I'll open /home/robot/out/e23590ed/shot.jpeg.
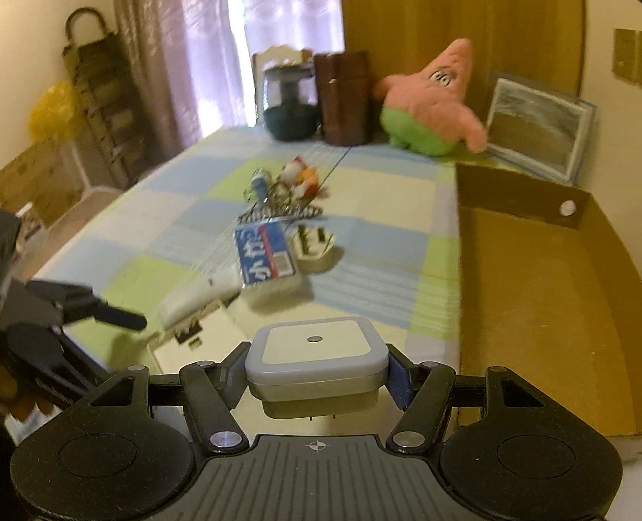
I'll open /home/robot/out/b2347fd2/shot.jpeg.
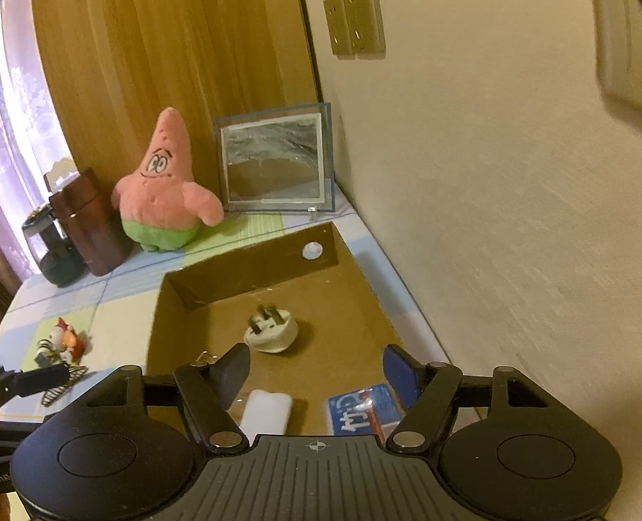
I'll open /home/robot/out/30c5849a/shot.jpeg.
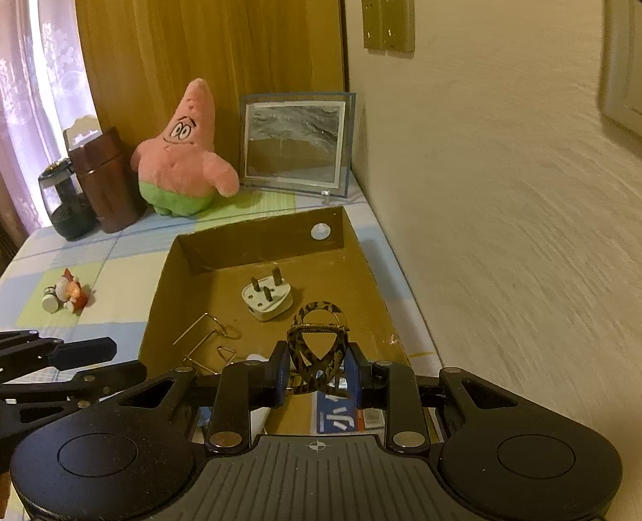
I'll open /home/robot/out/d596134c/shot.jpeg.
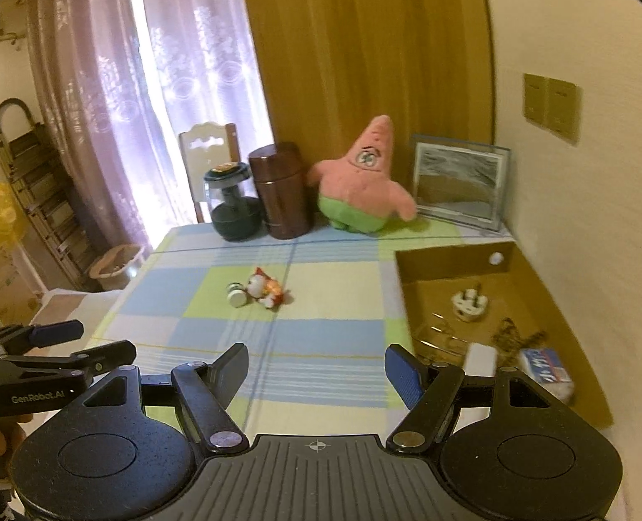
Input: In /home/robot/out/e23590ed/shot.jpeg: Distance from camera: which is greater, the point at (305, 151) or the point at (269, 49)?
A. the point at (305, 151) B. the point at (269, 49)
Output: B
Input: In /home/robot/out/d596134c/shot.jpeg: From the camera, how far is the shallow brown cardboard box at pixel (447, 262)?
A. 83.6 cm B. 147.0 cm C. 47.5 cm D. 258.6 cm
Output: C
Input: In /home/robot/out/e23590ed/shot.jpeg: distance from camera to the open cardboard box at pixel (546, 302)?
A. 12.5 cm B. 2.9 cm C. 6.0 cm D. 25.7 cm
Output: D
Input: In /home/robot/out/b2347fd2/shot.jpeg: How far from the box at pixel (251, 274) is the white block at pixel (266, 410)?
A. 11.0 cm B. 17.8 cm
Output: B
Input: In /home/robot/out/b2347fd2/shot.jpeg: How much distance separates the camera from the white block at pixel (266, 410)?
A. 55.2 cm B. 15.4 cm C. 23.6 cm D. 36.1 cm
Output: C
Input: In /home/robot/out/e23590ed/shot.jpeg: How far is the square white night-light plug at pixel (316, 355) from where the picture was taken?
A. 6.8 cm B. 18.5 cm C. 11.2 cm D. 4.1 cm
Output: C
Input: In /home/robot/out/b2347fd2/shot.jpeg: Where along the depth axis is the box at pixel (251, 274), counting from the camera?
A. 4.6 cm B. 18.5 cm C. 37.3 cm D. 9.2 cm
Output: C
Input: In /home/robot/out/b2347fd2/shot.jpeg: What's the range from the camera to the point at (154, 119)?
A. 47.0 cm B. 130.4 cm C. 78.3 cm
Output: A
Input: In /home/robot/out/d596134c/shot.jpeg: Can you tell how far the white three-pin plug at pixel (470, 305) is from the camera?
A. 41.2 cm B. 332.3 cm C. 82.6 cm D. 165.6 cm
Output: A
